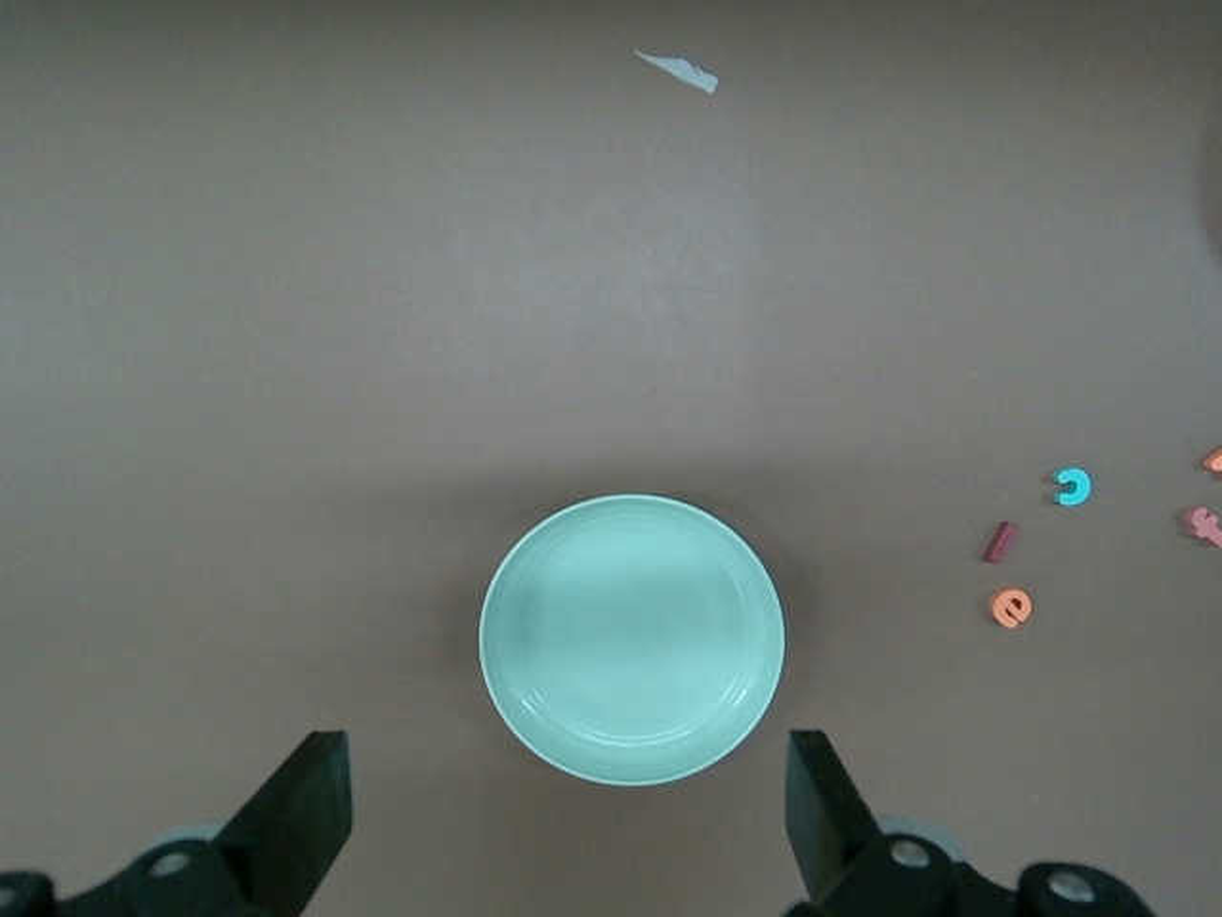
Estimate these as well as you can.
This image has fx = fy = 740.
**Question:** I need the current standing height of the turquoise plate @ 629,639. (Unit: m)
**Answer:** 0.022

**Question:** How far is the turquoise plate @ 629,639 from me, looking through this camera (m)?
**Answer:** 0.497

